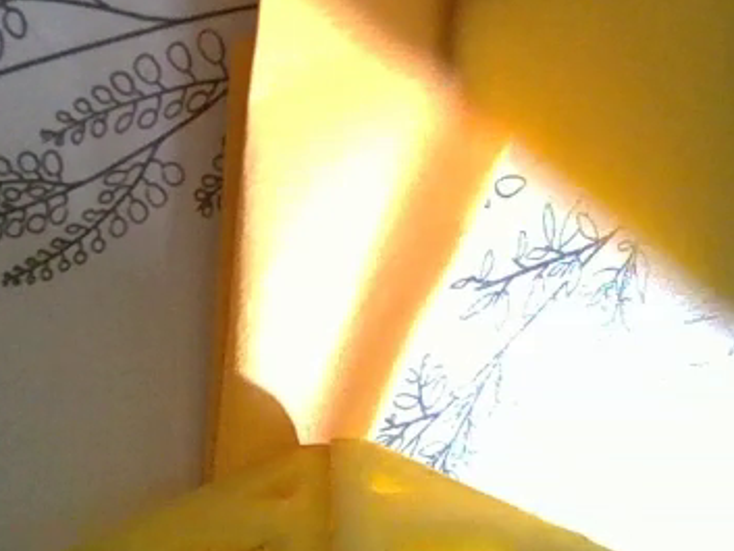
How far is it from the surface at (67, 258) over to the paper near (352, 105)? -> 3 centimeters or so.
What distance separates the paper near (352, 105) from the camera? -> Somewhere near 8 centimeters.
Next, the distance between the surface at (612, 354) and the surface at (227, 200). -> Close to 7 centimeters.
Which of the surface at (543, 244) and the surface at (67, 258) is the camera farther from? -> The more distant is the surface at (543, 244).
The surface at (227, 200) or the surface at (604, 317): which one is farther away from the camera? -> My answer is the surface at (604, 317).
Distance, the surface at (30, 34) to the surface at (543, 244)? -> Approximately 7 centimeters.
